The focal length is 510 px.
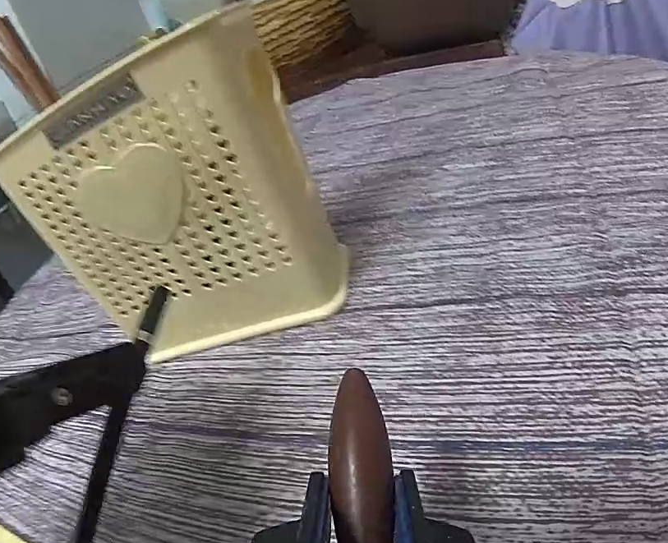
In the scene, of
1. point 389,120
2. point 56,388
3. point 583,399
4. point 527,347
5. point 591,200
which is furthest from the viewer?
point 389,120

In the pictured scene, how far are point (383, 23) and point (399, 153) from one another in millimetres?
371

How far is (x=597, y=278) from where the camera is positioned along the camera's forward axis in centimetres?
20.5

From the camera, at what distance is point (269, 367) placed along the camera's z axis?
0.24 metres

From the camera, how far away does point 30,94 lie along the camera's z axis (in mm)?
243

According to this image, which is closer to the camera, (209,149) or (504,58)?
(209,149)

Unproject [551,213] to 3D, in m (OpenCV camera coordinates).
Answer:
(0.117, -0.035, 0.256)

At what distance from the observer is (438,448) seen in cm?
17.1

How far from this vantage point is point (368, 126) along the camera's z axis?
1.509 ft

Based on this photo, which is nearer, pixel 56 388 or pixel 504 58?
pixel 56 388

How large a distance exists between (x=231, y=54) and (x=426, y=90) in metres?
0.35

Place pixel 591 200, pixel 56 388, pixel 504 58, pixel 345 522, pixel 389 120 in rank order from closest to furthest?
pixel 345 522
pixel 56 388
pixel 591 200
pixel 389 120
pixel 504 58

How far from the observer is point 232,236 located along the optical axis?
0.23 metres

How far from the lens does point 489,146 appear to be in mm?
342

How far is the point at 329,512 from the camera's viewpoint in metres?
0.10

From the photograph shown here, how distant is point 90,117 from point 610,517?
0.805 ft

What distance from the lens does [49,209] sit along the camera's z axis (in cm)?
22.1

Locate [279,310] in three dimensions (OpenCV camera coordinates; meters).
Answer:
(-0.028, 0.020, 0.258)

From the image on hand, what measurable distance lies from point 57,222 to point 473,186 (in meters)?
0.24

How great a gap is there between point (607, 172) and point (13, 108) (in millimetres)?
1113

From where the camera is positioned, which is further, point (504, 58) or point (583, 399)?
point (504, 58)

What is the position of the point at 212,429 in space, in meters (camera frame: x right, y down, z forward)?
(-0.057, 0.071, 0.221)

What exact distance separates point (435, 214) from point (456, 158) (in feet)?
0.24
